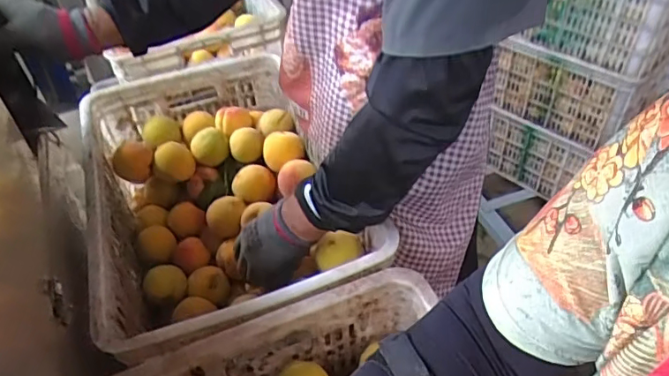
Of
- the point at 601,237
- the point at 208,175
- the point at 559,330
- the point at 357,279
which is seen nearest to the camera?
the point at 601,237

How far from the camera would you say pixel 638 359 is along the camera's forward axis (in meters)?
0.242

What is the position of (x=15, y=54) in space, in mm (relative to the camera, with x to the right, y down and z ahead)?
(-422, -177, 680)

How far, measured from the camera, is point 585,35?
171.7cm

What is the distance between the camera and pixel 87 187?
68.2 cm

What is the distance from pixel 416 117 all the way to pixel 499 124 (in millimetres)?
1770

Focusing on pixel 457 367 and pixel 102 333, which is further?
pixel 102 333

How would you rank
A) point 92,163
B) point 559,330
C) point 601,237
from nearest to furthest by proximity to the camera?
point 601,237
point 559,330
point 92,163

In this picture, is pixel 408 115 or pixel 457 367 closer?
pixel 457 367

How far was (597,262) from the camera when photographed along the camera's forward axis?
0.274m

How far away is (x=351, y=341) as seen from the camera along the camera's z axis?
626mm

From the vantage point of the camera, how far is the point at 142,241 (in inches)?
33.15

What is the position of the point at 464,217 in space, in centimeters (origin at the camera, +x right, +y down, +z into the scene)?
(18.4, 4.2, 72.7)

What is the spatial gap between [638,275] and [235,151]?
72.2 centimetres

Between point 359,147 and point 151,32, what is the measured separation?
0.335 metres

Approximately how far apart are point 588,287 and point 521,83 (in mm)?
1894

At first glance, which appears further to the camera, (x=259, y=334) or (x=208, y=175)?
(x=208, y=175)

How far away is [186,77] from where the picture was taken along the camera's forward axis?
0.957m

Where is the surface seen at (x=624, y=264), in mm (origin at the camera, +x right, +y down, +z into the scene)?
(137, 36, 244)

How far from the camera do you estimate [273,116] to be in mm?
976

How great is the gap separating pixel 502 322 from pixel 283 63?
43.6cm

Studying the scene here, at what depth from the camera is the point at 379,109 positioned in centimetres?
47.9

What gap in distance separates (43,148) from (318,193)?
14.53 inches
